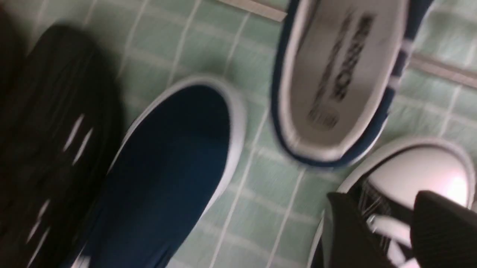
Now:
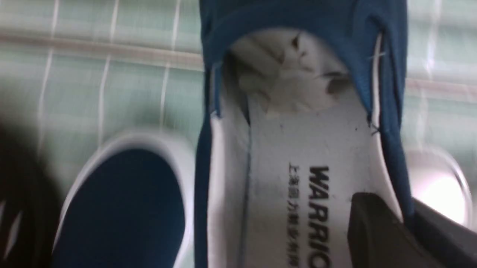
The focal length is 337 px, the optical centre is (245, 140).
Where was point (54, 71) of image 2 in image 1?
[147, 10]
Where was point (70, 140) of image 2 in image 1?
[148, 71]
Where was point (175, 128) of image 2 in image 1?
[235, 82]
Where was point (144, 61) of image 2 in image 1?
[224, 17]
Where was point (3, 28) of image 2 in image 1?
out of view
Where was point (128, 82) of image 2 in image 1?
[207, 32]
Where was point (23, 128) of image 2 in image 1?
[111, 52]
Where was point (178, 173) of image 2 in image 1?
[235, 115]
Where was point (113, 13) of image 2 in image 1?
out of view
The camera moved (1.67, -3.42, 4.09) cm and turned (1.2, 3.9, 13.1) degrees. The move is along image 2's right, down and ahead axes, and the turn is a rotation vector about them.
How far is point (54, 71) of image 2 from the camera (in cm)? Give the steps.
Match in image 1: (147, 10)
Lens distortion: small
With the camera's turn undone = (147, 10) rotated by (-1.2, -3.9, -13.1) degrees = (96, 43)
Disparity in x = 96 - 54 = 42 px
Pixels from centre = 96 - 245 = -149 px
Depth = (focal length * move right - pixels from centre * move ahead) / disparity = (337 * 1.67 - (-149) * 4.09) / 42 = (562.79 - (-609.41)) / 42 = 1172.2 / 42 = 27.9 cm
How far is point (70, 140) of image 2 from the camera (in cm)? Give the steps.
Match in image 1: (148, 71)
Lens distortion: small
With the camera's turn undone = (148, 71) rotated by (-1.2, -3.9, -13.1) degrees = (110, 104)
Disparity in x = 110 - 70 = 40 px
Pixels from centre = 110 - 245 = -135 px
Depth = (focal length * move right - pixels from centre * move ahead) / disparity = (337 * 1.67 - (-135) * 4.09) / 40 = (562.79 - (-552.15)) / 40 = 1114.94 / 40 = 27.9 cm
